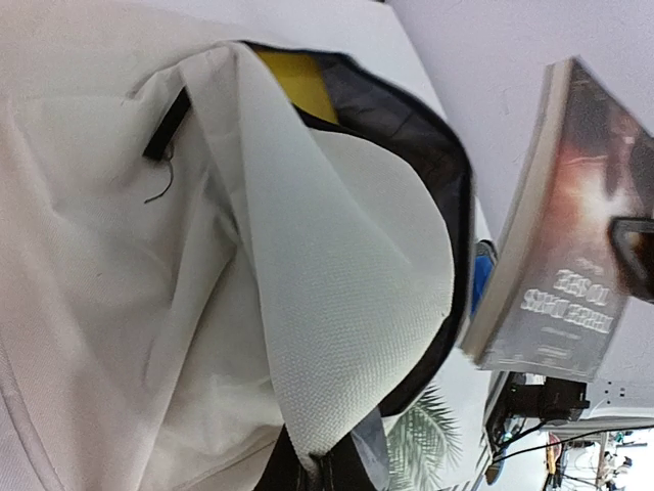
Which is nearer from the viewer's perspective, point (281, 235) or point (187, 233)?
point (281, 235)

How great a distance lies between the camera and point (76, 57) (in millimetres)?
190

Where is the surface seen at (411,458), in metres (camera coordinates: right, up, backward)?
(0.090, -0.212, -0.283)

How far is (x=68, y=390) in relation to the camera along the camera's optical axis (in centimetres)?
13.1

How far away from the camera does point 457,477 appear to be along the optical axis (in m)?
0.34

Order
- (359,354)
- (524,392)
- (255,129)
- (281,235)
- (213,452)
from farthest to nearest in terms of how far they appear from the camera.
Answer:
(524,392) > (213,452) > (255,129) > (281,235) > (359,354)

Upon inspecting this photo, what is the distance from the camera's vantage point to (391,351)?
0.08 metres

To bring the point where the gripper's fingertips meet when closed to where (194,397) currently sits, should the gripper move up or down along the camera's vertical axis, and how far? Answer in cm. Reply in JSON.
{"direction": "down", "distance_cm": 3.1}

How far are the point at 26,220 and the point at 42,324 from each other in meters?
0.05

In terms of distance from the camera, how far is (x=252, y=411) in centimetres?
16.3

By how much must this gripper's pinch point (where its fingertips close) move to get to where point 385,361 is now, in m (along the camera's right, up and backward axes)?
(0.016, 0.022, 0.012)

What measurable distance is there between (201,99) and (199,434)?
0.604ft

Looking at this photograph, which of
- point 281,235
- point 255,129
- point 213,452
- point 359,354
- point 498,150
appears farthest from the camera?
point 498,150

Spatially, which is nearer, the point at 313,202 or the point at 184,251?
the point at 313,202

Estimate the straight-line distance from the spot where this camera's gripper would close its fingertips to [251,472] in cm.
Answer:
10.9

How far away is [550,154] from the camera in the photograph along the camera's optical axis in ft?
0.56

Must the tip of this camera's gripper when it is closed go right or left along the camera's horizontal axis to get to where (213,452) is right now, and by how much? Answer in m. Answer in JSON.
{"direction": "left", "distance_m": 0.057}

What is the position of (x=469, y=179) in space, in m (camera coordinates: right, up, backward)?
(0.122, 0.048, -0.260)

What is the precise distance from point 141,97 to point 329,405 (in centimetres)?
20.1

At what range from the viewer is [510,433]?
492 millimetres

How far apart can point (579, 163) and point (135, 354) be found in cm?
28.2

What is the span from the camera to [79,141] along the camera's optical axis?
157mm

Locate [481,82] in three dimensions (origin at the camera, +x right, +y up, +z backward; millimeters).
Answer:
(295, 283, -538)

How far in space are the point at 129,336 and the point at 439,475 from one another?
1.166ft

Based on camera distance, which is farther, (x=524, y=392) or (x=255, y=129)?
(x=524, y=392)

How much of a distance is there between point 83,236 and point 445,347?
0.25 metres

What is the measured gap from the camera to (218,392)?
6.45 inches
